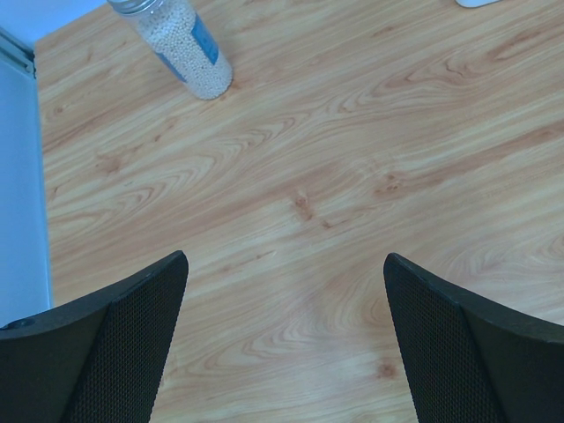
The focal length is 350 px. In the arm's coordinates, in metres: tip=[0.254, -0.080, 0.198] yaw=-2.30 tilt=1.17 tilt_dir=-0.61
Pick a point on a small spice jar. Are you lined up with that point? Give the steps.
Small spice jar: pixel (171, 26)
Where the gripper would land if it went straight down: (343, 291)
Offset right in the image ≈ -0.133 m
Offset up in the image ≈ 0.233 m
Image right, in the arm's axes = (cos(yaw), sin(yaw)) = (cos(-2.30), sin(-2.30)) = (-0.666, -0.746)
Image up, in the arm's axes = (-sin(yaw), cos(yaw)) = (0.746, -0.666)
Move = offset right * image right + offset up * image up = -0.133 * (-0.666, -0.746) + 0.233 * (0.746, -0.666) = (0.262, -0.056) m
Goal = tip + move = (0.254, -0.080) + (0.262, -0.056) = (0.516, -0.136) m
Length of the move = sqrt(0.262^2 + (-0.056)^2) = 0.268 m
Lined up (within 0.02 m)? 0.268 >= 0.02, so no
